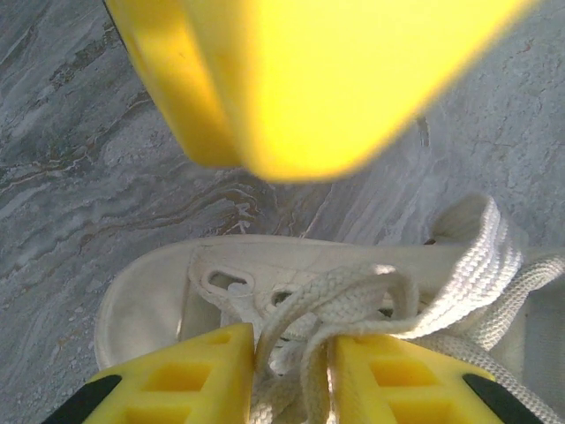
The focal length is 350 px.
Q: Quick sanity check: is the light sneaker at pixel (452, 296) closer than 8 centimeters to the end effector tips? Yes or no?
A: Yes
